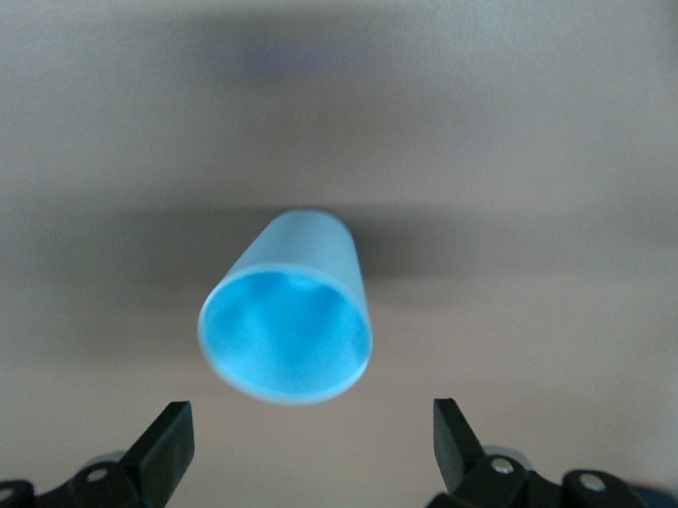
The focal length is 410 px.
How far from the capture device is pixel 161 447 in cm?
12.3

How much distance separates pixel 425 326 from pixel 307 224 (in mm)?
116

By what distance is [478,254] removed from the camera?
248 millimetres

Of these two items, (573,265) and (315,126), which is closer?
(315,126)

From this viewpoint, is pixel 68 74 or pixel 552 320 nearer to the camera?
pixel 68 74

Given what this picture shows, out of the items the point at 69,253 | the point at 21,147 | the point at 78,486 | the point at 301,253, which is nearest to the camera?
the point at 78,486

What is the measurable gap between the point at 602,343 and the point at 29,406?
1.484 feet

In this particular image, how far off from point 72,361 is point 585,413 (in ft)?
1.303

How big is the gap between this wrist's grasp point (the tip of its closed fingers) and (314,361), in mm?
46

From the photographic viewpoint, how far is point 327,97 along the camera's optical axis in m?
0.206

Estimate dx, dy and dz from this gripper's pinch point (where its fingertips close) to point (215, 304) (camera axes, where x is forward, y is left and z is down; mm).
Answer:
(21, 46, -38)

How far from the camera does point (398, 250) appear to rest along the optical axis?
0.249 m

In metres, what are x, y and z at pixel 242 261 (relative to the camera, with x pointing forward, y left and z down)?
(0.181, 0.044, 0.003)

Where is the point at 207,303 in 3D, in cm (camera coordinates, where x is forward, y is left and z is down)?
(17.2, 5.6, 2.0)

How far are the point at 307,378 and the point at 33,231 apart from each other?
20.0 cm

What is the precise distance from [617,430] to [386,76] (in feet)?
1.053

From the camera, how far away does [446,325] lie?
27.6 cm

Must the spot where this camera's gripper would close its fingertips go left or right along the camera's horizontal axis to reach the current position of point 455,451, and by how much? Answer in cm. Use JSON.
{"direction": "right", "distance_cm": 4.4}

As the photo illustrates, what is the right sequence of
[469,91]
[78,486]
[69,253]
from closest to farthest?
[78,486] → [469,91] → [69,253]

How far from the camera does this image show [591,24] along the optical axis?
0.183m

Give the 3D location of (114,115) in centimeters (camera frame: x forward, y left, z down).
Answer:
(21.6, 12.1, -7.4)

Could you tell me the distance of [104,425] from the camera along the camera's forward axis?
352 millimetres

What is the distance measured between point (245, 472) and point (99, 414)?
0.137m

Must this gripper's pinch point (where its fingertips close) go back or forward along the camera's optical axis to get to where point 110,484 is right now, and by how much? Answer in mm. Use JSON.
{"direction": "back", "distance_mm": 64}

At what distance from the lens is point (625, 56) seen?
18.9 cm

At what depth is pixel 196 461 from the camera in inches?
14.56
